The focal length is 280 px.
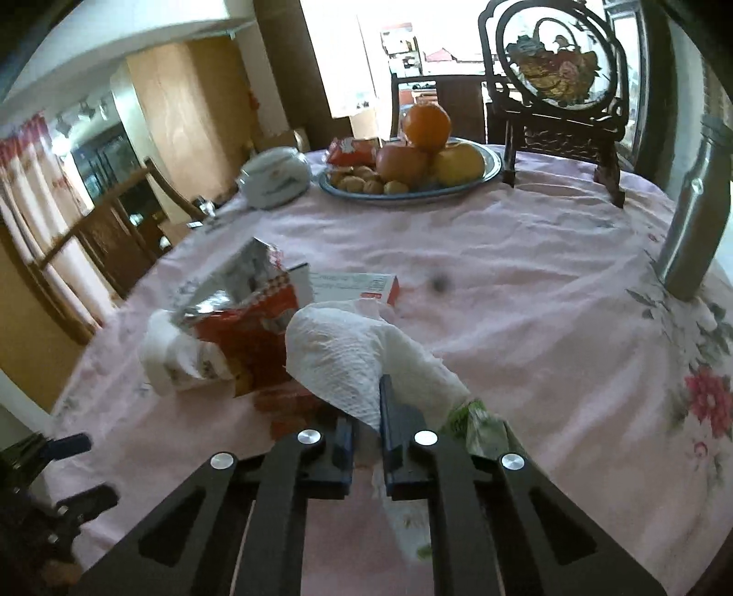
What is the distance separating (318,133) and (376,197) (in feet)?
7.063

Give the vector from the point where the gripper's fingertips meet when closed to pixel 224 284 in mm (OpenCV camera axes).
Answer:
(-84, -52, 19)

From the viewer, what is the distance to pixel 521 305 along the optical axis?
0.211 m

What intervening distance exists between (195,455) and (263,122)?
8.809 feet

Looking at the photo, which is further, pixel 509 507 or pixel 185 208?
pixel 185 208

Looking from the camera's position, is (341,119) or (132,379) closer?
(132,379)

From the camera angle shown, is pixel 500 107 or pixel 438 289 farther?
pixel 500 107

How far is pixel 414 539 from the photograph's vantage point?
117 mm

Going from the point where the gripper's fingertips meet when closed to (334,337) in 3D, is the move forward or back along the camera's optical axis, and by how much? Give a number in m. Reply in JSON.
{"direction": "back", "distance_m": 0.020}

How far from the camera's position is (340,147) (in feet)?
1.514

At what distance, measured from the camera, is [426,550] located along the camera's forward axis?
0.110 metres

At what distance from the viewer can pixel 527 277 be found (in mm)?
231

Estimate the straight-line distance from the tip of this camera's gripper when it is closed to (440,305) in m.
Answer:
0.124

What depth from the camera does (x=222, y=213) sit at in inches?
18.77

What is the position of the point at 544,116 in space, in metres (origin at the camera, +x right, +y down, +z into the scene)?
(0.280, -0.309, 0.300)

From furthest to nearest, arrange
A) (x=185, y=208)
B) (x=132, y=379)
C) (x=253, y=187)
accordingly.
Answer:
(x=185, y=208) → (x=253, y=187) → (x=132, y=379)

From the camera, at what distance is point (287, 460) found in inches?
2.64

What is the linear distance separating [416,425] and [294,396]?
0.101 m

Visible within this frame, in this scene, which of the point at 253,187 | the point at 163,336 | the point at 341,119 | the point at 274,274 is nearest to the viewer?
the point at 274,274

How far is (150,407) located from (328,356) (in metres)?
0.241

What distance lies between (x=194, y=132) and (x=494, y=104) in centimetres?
206.7

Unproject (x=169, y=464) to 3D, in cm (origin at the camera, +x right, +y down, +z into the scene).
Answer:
(-16.6, 12.7, 16.6)

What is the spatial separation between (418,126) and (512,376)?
1.132ft

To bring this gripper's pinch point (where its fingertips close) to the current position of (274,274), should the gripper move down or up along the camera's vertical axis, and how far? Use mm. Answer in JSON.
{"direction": "up", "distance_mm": 56}

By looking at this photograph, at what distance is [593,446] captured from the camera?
0.121m

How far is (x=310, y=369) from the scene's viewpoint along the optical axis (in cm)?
10.4

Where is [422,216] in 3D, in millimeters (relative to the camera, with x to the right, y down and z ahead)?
(68, -119, 333)
